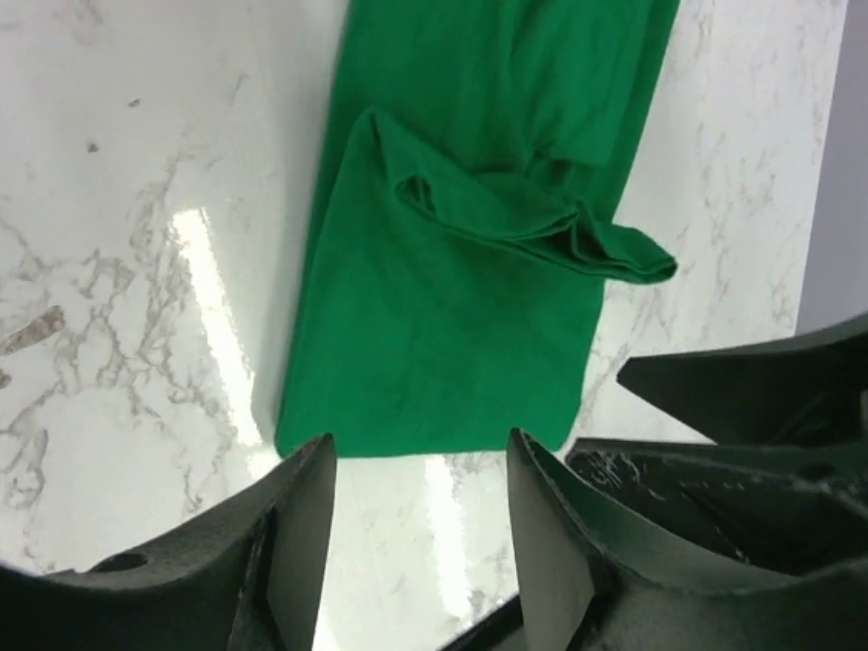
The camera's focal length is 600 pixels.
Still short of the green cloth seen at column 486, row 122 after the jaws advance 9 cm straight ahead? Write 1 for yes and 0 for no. 1
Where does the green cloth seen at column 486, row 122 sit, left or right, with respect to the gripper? right
